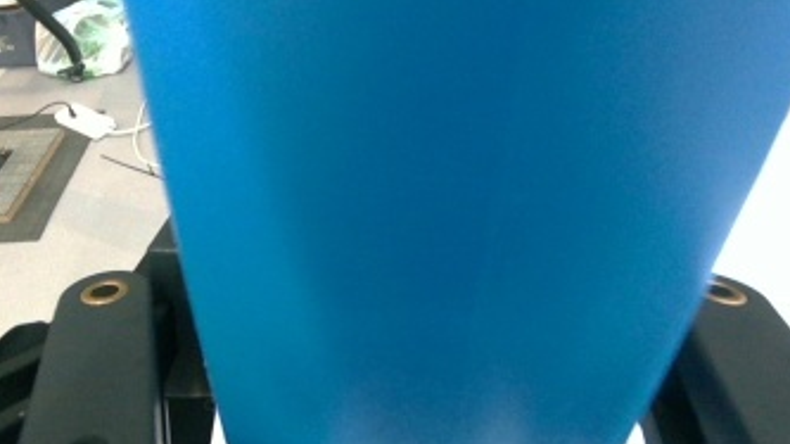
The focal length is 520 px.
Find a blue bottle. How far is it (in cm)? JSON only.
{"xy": [456, 157], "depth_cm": 4.3}
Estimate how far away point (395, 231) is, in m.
0.05
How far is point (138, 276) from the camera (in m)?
0.08
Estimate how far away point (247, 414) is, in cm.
6.8
